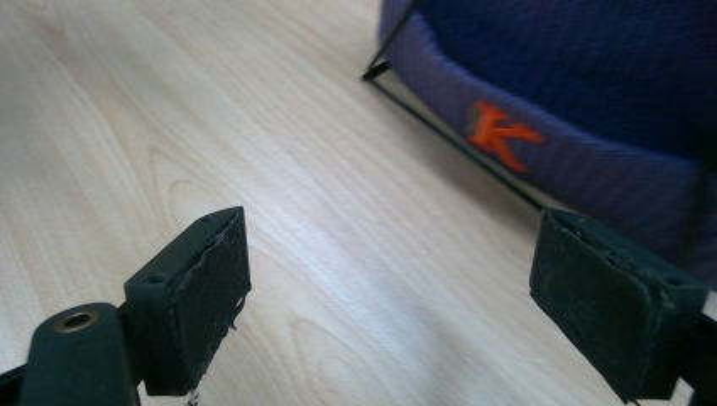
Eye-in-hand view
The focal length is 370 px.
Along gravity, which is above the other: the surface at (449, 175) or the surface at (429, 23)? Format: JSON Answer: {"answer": "surface at (429, 23)"}
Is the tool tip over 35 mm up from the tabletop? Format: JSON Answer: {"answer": true}
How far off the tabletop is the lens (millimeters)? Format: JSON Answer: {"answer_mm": 158}
